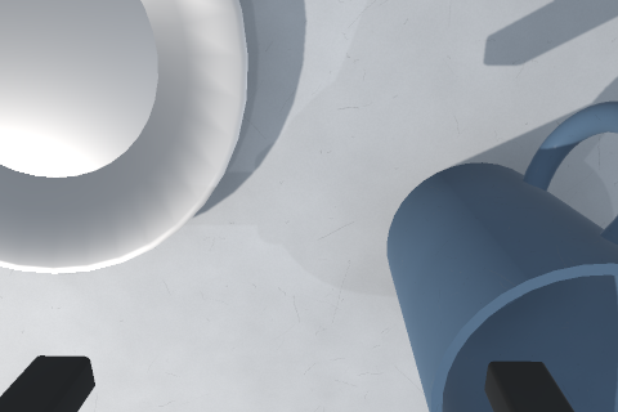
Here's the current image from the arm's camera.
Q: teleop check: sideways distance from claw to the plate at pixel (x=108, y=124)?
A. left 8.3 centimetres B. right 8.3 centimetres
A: A.
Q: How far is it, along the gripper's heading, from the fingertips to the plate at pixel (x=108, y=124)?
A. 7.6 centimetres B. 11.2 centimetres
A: B.
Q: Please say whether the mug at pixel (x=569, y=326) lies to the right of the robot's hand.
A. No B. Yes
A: B.
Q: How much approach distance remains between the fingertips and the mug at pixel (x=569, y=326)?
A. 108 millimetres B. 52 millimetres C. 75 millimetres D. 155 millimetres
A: C.
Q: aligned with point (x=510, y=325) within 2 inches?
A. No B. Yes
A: A.
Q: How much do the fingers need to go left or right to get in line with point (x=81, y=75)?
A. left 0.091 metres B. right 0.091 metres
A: A.
